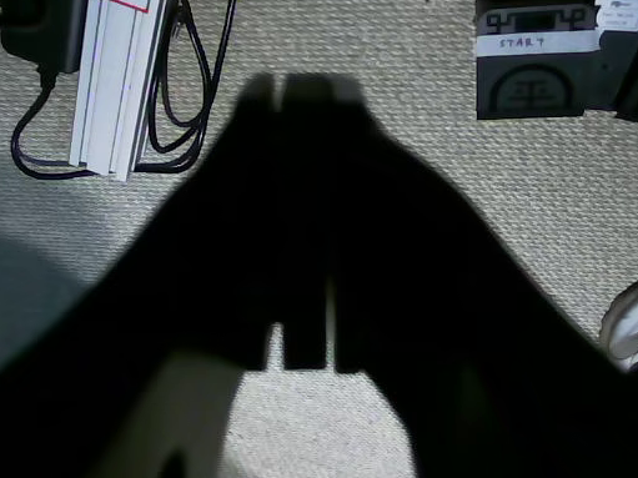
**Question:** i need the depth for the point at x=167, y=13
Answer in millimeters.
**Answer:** 563 millimetres

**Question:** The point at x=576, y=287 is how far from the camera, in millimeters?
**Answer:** 747 millimetres

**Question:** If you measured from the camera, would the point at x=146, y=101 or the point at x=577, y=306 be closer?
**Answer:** the point at x=146, y=101

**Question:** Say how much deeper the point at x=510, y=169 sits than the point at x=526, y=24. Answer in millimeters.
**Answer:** 123 millimetres

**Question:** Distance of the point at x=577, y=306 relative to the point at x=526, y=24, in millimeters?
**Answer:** 357 millimetres

